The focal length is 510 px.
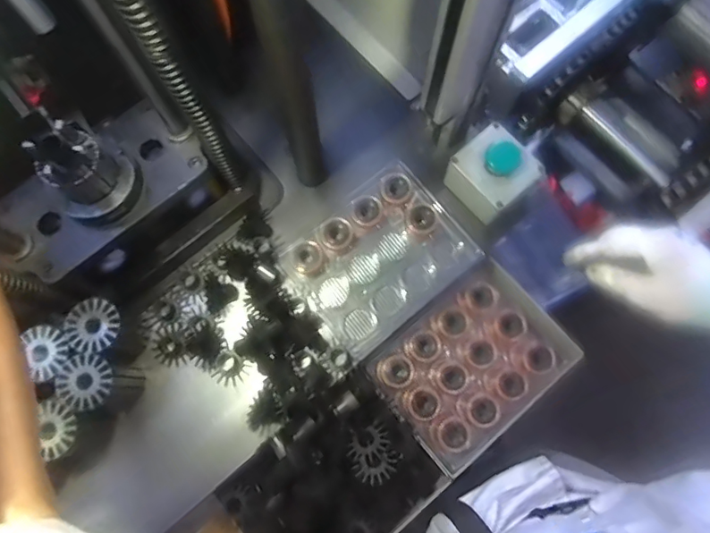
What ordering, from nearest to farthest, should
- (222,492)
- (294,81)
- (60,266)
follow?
1. (294,81)
2. (60,266)
3. (222,492)

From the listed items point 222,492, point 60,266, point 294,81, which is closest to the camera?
point 294,81

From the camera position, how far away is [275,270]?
576 mm

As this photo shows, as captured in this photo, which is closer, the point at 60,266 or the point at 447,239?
the point at 60,266

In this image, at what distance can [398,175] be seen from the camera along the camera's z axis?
0.591 meters

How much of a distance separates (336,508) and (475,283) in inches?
11.57

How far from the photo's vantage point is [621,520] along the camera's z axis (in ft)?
1.209

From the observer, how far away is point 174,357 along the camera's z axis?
56.8 cm

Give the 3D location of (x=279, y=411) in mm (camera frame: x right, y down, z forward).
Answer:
(-78, 150, 523)

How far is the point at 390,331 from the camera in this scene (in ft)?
1.916

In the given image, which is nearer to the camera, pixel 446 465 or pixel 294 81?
pixel 294 81

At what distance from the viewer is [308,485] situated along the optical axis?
20.55 inches

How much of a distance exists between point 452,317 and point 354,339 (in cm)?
12.5

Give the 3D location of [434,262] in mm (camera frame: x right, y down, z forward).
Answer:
(92, -5, 590)

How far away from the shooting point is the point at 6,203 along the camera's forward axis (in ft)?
1.632

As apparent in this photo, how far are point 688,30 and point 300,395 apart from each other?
61.4cm

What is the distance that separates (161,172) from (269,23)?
214 millimetres

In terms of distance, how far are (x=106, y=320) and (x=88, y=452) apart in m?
0.163

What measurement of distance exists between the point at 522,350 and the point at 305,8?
1.618 ft

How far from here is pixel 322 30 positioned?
63.1cm

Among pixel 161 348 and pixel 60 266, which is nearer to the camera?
pixel 60 266

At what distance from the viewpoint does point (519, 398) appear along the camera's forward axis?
0.572 m

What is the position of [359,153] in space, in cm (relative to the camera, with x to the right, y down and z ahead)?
(0.6, -15.6, 69.7)
